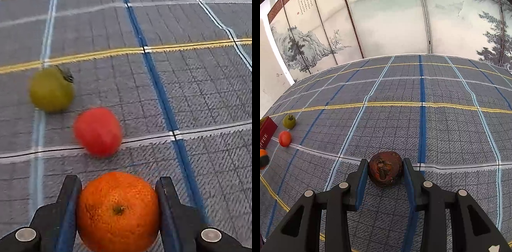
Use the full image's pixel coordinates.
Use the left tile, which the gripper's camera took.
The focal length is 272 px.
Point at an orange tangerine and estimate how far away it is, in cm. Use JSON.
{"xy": [118, 214], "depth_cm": 9.7}
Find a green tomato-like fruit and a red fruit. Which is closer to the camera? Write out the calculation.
Green tomato-like fruit: at (50, 89), depth ≈ 20.5 cm
Red fruit: at (97, 131), depth ≈ 17.8 cm
Depths: 17.8 < 20.5
Closer to the camera: red fruit
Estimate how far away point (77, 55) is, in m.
0.273
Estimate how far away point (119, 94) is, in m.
0.231
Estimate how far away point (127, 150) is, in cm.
19.4
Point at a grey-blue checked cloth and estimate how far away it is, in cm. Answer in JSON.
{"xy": [226, 100], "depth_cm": 22.0}
